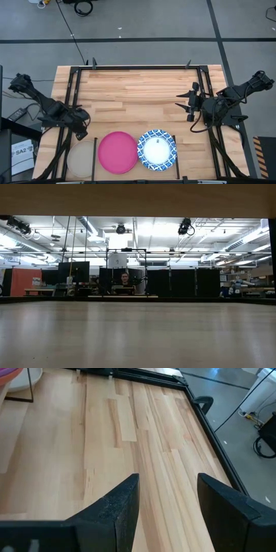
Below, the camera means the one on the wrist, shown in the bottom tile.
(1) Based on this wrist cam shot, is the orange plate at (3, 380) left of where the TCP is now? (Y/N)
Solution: Y
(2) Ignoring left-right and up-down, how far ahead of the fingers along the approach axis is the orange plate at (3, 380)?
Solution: about 19.3 centimeters
